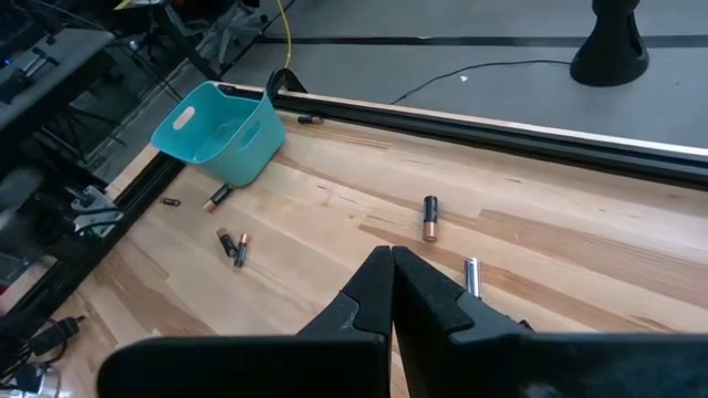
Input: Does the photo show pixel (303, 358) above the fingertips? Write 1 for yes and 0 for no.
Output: 0
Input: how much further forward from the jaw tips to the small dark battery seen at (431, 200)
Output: 25.4 centimeters
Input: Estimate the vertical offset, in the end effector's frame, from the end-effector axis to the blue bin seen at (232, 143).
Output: down by 4.1 centimeters
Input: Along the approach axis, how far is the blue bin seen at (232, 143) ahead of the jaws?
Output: 37.4 centimeters
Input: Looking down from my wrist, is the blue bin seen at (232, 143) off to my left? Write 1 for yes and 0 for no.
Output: 1
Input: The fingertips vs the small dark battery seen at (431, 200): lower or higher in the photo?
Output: lower
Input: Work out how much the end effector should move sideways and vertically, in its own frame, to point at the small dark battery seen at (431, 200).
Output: right by 6.1 centimeters, then down by 7.6 centimeters
